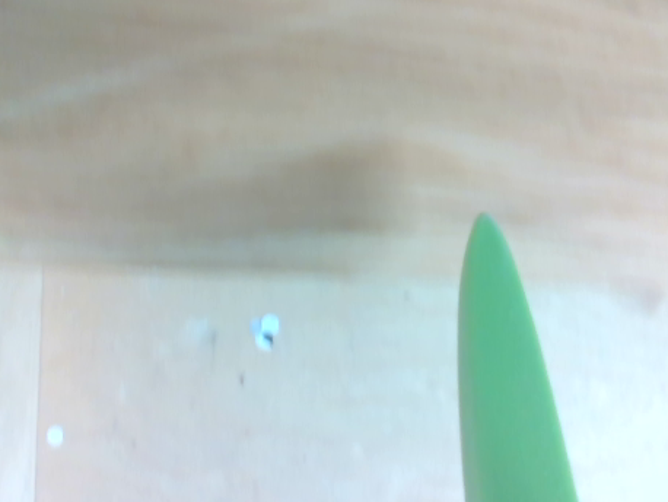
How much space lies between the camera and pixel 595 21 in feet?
0.82

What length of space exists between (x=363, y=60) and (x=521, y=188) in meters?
0.06

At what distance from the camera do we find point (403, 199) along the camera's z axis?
0.830 feet

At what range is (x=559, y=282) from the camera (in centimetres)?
25.3

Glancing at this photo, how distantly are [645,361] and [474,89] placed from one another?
244 millimetres

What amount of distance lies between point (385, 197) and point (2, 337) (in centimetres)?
22.7

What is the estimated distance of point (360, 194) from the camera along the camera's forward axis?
9.98 inches

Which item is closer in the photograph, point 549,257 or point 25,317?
point 549,257

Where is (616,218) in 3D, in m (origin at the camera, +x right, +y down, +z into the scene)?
(0.081, -0.009, 0.253)

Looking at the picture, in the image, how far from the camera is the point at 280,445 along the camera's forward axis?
1.469ft

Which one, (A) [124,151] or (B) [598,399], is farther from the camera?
(B) [598,399]

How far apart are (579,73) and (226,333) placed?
0.25 meters

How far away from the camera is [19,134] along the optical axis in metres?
0.26

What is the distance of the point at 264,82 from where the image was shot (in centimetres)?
25.4

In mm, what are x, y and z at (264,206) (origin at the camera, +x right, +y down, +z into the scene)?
(-20, -13, 254)

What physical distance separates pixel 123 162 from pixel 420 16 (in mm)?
95

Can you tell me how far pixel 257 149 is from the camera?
25.4cm

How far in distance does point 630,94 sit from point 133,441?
0.30 m

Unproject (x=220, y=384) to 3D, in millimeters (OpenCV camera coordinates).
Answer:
(-57, 67, 448)

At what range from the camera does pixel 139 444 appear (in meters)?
0.45

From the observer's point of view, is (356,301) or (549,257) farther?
(356,301)
